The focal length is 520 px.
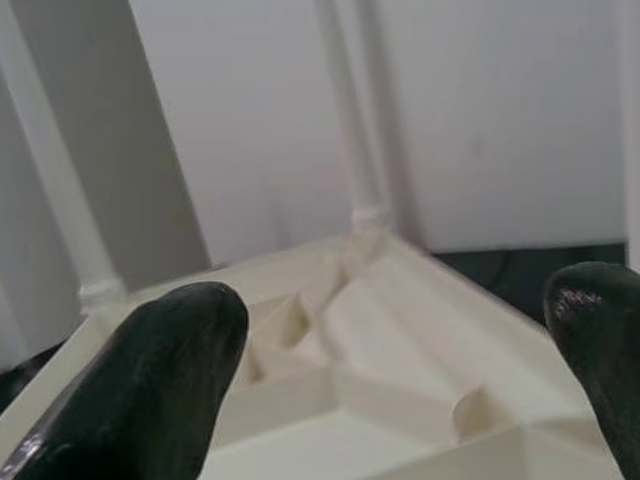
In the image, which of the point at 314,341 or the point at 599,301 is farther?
the point at 314,341

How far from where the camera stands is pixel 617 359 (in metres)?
0.075

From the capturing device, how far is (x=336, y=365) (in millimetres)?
324

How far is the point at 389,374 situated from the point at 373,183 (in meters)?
0.360

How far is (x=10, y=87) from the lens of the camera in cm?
54.3

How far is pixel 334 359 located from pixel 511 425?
0.137m

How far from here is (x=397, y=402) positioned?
0.276 m

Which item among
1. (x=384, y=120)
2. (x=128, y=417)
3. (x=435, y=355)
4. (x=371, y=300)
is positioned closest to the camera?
(x=128, y=417)

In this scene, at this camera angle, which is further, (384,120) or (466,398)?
(384,120)

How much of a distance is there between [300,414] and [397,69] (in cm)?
46.6

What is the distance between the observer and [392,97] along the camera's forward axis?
64.8 cm

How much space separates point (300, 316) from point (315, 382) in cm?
15.1

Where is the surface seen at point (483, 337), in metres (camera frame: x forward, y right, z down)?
(0.304, 0.099, 0.059)

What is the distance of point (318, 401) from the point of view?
0.306 metres

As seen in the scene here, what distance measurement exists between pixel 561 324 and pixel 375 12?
0.614m

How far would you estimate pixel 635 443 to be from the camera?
7.2 centimetres

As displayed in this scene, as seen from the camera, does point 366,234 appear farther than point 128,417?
Yes

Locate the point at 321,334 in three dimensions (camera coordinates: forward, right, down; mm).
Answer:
(403, 2, 74)

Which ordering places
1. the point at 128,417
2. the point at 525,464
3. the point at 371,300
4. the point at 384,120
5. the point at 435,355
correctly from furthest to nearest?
the point at 384,120
the point at 371,300
the point at 435,355
the point at 525,464
the point at 128,417

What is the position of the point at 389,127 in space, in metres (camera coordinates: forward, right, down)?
(0.661, 0.090, -0.145)

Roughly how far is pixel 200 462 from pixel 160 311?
26 millimetres

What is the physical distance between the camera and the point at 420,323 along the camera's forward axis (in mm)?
364

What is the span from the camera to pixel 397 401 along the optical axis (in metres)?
0.276
